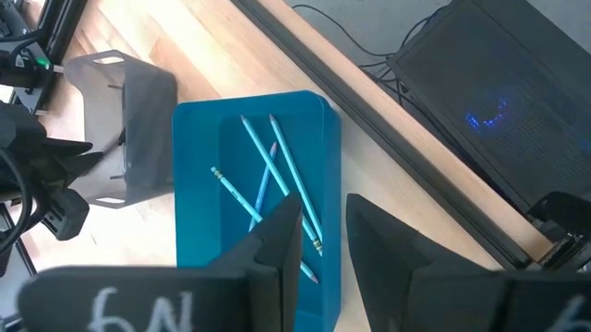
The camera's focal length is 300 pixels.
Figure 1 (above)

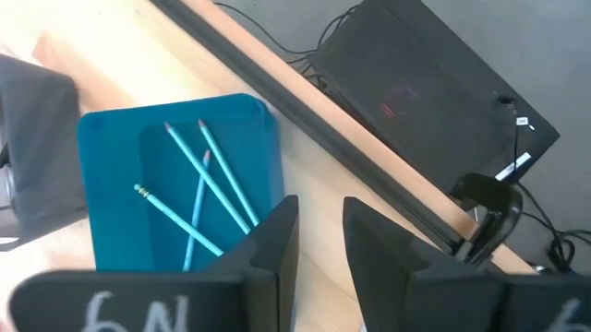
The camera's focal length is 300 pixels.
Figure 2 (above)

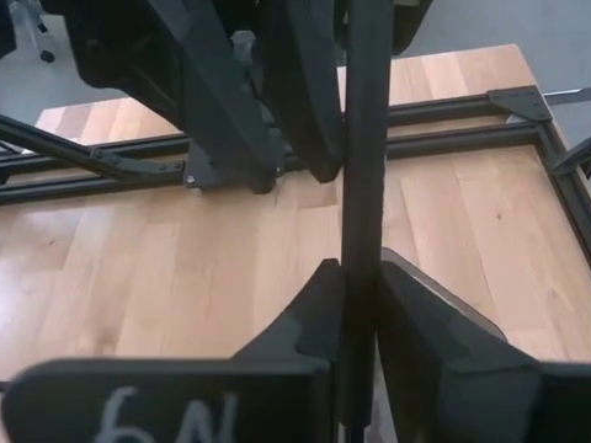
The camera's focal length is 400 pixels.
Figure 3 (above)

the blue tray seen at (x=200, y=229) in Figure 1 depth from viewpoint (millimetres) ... 375
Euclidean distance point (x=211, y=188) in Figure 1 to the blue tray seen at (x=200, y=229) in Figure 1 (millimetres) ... 54
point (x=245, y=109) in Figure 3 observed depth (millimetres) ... 93
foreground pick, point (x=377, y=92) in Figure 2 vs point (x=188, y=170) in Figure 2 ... point (x=188, y=170) in Figure 2
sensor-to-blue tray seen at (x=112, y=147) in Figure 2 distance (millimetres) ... 310
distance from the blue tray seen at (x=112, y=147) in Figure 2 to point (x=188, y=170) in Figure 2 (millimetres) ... 80
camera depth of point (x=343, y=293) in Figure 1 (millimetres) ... 332
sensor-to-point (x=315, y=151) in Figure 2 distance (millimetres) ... 303
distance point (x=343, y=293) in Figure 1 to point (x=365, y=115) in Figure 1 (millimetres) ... 196
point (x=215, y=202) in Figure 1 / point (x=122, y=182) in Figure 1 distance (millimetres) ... 201
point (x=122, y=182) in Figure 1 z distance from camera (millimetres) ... 487
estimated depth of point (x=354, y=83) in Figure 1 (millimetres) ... 306
